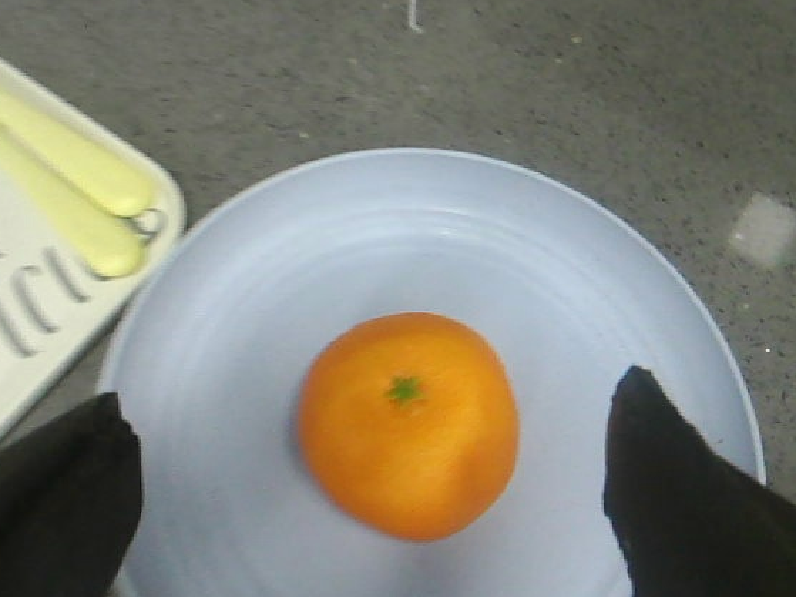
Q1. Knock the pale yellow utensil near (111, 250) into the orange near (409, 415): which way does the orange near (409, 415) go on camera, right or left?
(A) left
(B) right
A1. B

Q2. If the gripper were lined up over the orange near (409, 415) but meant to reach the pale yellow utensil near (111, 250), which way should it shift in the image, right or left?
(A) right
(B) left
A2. B

